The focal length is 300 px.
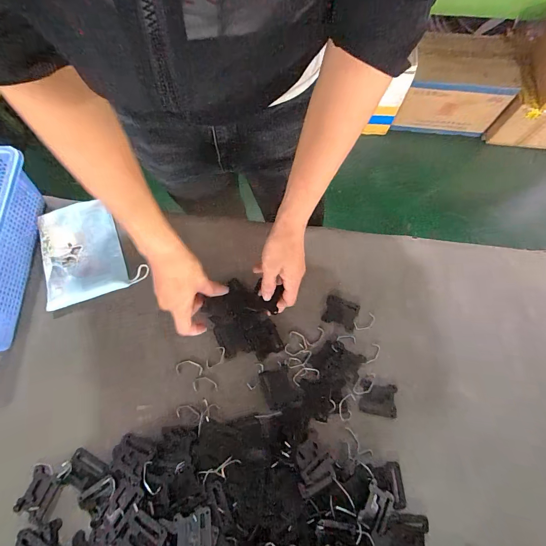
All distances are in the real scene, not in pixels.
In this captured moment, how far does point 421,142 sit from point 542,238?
69.0 cm

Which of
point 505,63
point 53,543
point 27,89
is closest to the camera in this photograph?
point 27,89

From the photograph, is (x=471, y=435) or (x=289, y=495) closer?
(x=289, y=495)

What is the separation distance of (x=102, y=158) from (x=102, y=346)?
284mm

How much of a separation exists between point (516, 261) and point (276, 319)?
1.340 ft

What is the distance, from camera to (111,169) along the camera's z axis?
1.006ft

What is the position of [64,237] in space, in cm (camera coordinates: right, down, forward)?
(-32.4, -5.6, 47.3)

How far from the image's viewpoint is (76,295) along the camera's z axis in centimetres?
44.1

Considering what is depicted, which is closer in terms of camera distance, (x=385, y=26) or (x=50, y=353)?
(x=385, y=26)

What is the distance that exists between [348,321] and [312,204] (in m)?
0.200

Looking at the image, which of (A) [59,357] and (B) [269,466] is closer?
(B) [269,466]

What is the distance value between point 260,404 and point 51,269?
0.370 meters

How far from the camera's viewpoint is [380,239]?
50.7cm

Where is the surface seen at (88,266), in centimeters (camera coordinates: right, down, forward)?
(-27.5, -0.9, 45.3)

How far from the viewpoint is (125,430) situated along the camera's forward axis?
41.1cm

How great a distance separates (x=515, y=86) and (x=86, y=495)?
170.7cm

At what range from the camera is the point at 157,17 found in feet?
0.507

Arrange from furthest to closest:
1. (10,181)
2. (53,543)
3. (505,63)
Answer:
1. (505,63)
2. (10,181)
3. (53,543)

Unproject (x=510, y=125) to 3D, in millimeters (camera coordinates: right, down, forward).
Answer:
(985, -613, 1259)

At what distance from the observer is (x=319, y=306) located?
46.8 centimetres

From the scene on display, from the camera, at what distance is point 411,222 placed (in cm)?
123.2

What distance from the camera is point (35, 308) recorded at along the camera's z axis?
1.529ft

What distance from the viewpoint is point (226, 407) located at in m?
0.419
